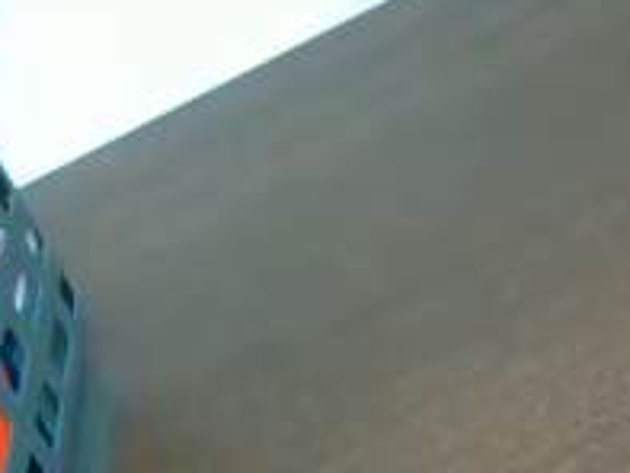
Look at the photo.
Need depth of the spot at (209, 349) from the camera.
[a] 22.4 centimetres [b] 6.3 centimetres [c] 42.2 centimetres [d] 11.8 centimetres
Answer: c
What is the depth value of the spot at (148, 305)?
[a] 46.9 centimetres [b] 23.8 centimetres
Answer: a
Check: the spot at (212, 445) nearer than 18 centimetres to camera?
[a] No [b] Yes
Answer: a
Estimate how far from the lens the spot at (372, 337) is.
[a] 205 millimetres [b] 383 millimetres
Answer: b
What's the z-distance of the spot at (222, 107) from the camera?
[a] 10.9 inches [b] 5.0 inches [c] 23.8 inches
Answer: c
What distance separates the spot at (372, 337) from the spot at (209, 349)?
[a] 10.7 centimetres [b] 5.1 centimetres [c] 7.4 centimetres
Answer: c
